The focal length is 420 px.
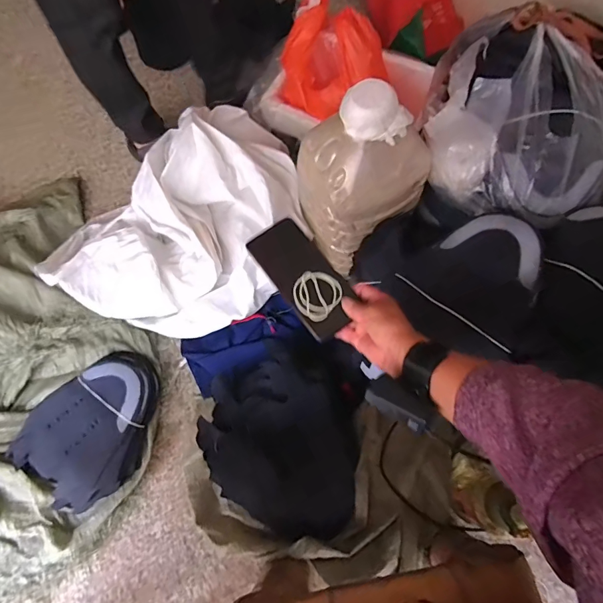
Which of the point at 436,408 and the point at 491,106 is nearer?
the point at 436,408

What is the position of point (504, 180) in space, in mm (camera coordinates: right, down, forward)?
(294, -176, 605)

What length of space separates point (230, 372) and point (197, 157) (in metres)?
0.397

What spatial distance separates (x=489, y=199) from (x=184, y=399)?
0.648 metres

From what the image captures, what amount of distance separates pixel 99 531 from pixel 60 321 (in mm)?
402

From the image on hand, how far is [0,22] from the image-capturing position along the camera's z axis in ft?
4.211

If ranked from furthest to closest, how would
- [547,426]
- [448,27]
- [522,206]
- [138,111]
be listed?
[448,27] → [138,111] → [522,206] → [547,426]

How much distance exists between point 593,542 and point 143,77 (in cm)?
134.6

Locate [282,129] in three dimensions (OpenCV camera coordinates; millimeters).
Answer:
(-42, -386, 935)

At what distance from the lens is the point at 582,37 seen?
60.5 centimetres

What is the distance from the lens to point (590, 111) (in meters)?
0.595

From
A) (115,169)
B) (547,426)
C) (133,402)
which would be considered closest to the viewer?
(547,426)

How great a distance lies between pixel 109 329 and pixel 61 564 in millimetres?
417

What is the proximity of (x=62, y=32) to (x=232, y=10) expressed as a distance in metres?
0.636

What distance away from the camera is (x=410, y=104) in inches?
35.45

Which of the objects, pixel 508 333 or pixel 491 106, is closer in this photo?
pixel 508 333

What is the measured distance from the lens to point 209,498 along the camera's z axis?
2.401ft

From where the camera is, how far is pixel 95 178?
105.2 centimetres

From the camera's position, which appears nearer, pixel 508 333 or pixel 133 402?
pixel 508 333

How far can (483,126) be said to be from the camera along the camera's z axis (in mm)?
606

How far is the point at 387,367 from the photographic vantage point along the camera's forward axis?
0.480 meters

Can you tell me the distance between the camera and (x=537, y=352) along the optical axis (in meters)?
0.561

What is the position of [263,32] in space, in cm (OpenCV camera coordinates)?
(-11.0, -78.9, 122.5)
